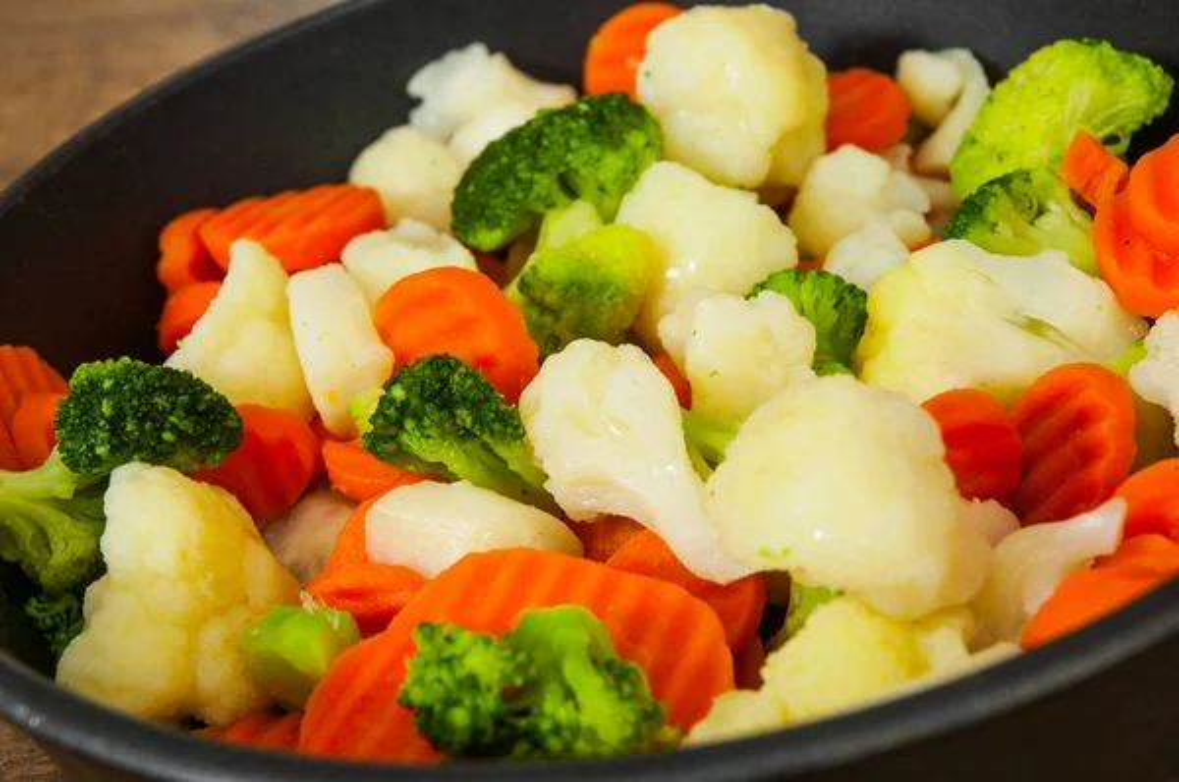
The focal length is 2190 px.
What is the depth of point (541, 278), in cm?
35.9
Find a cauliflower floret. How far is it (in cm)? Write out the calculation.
Location: (987, 321)
Endpoints: (865, 331), (1140, 319)
Size in pixels = √((1140 - 865)² + (331 - 319)²) = 275 px
Real size ≈ 4.2 cm
Depth = focal length × real size / size in pixels = 2190 × 4.2 / 275 = 33.4 cm
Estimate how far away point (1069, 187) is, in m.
0.36
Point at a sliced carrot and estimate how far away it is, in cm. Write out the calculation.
Location: (496, 608)
Endpoints: (315, 690), (712, 612)
Size in pixels = √((712 - 315)² + (690 - 612)²) = 405 px
Real size ≈ 5.3 cm
Depth = focal length × real size / size in pixels = 2190 × 5.3 / 405 = 28.7 cm
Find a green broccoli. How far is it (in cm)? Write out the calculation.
Location: (531, 692)
Endpoints: (405, 680), (663, 706)
Size in pixels = √((663 - 405)² + (706 - 680)²) = 259 px
Real size ≈ 3.1 cm
Depth = focal length × real size / size in pixels = 2190 × 3.1 / 259 = 26.2 cm
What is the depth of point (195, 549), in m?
0.32
